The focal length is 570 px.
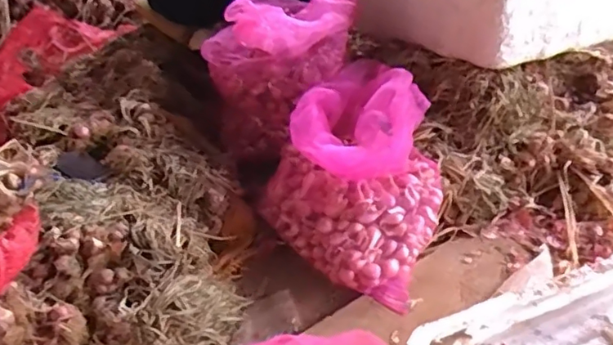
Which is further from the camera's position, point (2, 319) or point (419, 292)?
point (419, 292)

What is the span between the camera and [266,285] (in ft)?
3.77

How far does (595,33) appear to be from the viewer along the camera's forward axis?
1337 mm

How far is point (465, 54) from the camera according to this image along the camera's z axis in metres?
1.23

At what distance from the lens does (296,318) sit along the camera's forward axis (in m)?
1.06

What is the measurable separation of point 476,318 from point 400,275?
555 mm

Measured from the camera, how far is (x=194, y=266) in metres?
1.06

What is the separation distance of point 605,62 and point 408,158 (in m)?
0.62

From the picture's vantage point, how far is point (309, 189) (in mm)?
1145

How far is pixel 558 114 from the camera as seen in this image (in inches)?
51.56

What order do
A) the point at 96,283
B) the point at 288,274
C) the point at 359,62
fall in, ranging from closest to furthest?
1. the point at 96,283
2. the point at 288,274
3. the point at 359,62

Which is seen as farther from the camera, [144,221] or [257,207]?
[257,207]

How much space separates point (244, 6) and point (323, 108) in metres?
0.32

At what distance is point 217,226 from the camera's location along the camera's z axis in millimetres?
1203

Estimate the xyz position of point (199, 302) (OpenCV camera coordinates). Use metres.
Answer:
(-0.180, 0.218, 0.958)

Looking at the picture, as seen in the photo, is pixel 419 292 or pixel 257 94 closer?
pixel 419 292

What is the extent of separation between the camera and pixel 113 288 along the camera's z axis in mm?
1006

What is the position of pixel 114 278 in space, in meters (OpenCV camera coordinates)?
(-0.338, 0.186, 1.007)

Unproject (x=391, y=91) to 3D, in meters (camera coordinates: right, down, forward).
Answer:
(0.164, -0.158, 1.111)

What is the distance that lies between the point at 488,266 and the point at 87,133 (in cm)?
90.8

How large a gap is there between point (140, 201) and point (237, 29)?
456 millimetres

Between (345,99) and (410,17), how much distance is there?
0.37m

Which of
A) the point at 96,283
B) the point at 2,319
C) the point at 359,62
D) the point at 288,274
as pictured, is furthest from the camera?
the point at 359,62
